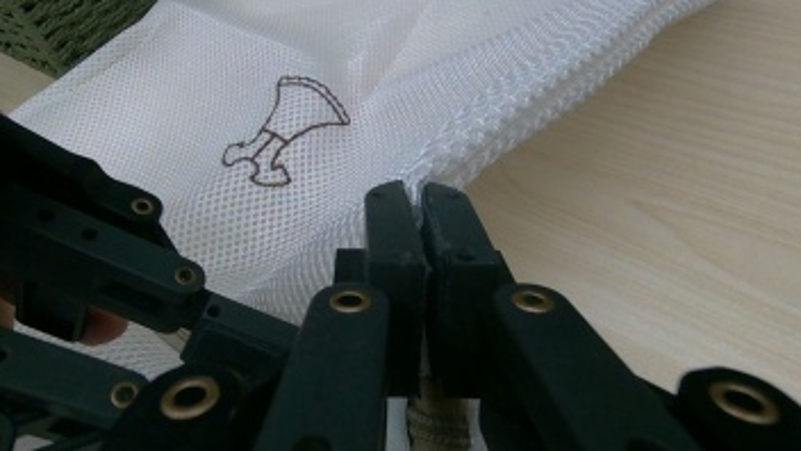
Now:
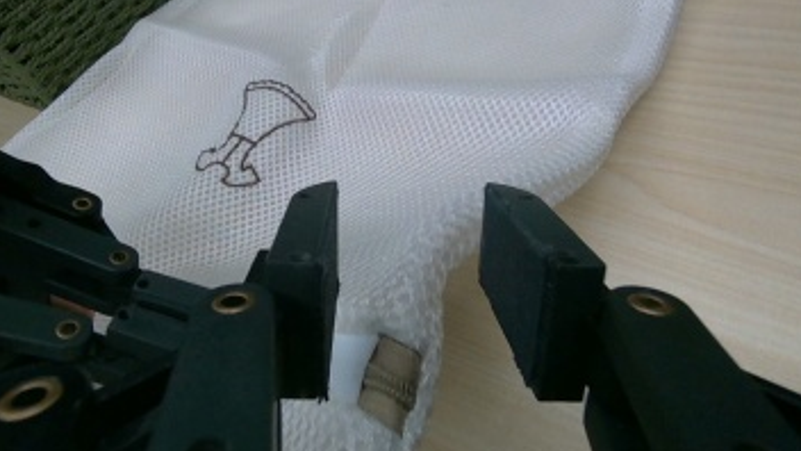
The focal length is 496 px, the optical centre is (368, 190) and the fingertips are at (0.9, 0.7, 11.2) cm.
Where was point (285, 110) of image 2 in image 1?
[321, 111]
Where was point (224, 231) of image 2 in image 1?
[250, 232]
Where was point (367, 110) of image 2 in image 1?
[403, 119]
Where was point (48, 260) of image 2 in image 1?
[102, 275]
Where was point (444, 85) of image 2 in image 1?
[484, 102]
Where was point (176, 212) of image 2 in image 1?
[200, 209]
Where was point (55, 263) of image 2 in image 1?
[110, 277]
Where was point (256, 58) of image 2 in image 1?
[289, 51]
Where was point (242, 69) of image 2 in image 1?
[274, 62]
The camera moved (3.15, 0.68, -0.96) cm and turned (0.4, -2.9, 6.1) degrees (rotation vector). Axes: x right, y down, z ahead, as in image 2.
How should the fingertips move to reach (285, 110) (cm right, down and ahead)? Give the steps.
Match in image 1: (321, 111)
Lens distortion: small
Without the rotation = (321, 111) rotated by (-0.4, 2.9, -6.1) degrees = (338, 119)
Shift in x = 338 - 285 = 53 px
Pixels from centre = 338 - 368 = -30 px
Depth = (focal length × move right - pixels from centre × move ahead) / shift = (496 × 3.15 - (-30) × (-0.96)) / 53 = (1562.4 - 28.8) / 53 = 1533.6 / 53 = 28.9 cm
Right of the camera = (x - centre x) × depth / focal length = (285 - 368) × 28.9 / 496 = -4.8 cm
Down from the camera = (y - centre y) × depth / focal length = (110 - 190) × 28.9 / 496 = -4.7 cm
From the fingertips = (right, down, depth) - fingertips = (-4.8, -4.7, 28.9) - (0.9, 0.7, 11.2) = (-5.7, -5.4, 17.7) cm
Would the fingertips close on that exact spot? no
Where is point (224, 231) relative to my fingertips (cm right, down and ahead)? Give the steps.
Match in image 1: (250, 232)
Lens distortion: small
Without the rotation = (250, 232) rotated by (-0.4, 2.9, -6.1) degrees = (281, 246)
Shift in x = 281 - 224 = 57 px
Pixels from centre = 281 - 368 = -87 px
Depth = (focal length × move right - pixels from centre × move ahead) / shift = (496 × 3.15 - (-87) × (-0.96)) / 57 = (1562.4 - 83.52) / 57 = 1478.88 / 57 = 25.9 cm
Right of the camera = (x - centre x) × depth / focal length = (224 - 368) × 25.9 / 496 = -7.5 cm
Down from the camera = (y - centre y) × depth / focal length = (231 - 190) × 25.9 / 496 = 2.1 cm
From the fingertips = (right, down, depth) - fingertips = (-7.5, 2.1, 25.9) - (0.9, 0.7, 11.2) = (-8.4, 1.4, 14.7) cm
Would the fingertips close on that exact spot? no
